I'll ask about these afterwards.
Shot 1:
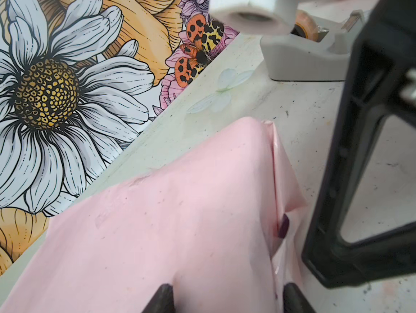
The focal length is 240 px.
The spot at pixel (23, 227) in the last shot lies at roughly 17.0 in from the camera.
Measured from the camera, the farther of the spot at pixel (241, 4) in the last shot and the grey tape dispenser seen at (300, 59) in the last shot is the grey tape dispenser seen at (300, 59) in the last shot.
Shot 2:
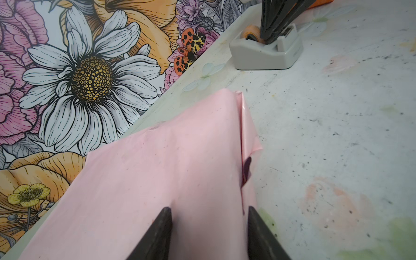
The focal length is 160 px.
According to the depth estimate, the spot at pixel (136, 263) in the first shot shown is 4.9 in from the camera.
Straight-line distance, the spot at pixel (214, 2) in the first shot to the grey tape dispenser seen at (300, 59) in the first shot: 7.6 in.
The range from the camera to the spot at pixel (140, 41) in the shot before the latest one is 17.8 in.
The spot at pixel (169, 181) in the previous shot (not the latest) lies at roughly 5.6 in from the camera.
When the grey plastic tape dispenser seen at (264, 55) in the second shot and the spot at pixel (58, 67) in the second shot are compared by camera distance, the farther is the spot at pixel (58, 67) in the second shot.
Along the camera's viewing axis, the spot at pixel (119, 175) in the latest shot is 5.9 in out.
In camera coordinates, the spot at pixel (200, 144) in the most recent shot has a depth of 4.3 in.
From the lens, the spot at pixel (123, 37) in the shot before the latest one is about 17.1 in away.
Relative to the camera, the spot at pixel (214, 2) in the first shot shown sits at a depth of 3.9 in.
